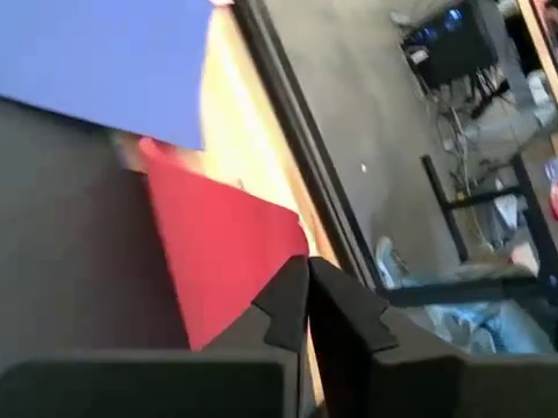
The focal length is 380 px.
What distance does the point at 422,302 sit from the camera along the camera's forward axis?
1.344m

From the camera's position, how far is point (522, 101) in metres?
2.612

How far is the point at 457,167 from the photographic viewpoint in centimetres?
291.3

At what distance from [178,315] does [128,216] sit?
9.7 centimetres

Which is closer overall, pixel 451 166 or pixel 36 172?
pixel 36 172

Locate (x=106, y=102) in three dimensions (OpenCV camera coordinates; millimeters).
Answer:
(-155, -95, 336)

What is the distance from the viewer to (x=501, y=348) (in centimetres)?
151.4

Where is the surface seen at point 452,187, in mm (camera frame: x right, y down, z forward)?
(1284, -159, 2789)

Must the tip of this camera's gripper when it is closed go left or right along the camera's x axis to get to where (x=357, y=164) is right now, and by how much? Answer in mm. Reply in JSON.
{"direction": "right", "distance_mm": 423}

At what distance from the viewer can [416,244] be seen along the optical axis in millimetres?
2223

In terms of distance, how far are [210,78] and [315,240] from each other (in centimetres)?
22.9

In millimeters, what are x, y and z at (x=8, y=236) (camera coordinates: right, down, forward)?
(-191, 19, 263)

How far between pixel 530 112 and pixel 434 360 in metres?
3.199

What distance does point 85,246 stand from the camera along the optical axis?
0.967 feet

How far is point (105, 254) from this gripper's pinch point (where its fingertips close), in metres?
0.246

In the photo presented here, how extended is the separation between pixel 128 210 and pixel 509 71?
2898 mm

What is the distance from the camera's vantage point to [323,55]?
2185 millimetres

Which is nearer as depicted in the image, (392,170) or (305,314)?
(305,314)

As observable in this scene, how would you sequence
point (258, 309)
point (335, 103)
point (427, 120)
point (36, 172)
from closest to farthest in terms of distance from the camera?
point (258, 309)
point (36, 172)
point (335, 103)
point (427, 120)

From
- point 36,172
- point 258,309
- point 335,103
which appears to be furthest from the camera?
point 335,103

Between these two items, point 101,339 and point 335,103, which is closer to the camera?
point 101,339

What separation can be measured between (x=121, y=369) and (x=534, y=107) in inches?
126.83

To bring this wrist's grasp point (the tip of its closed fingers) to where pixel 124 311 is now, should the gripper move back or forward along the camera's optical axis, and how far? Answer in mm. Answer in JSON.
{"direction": "forward", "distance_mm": 194}

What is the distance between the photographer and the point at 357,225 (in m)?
0.525

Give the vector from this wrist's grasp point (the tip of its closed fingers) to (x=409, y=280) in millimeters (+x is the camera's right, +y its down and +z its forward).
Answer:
(612, 322, 1687)

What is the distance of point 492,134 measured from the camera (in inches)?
118.82

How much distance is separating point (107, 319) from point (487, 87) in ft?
10.924
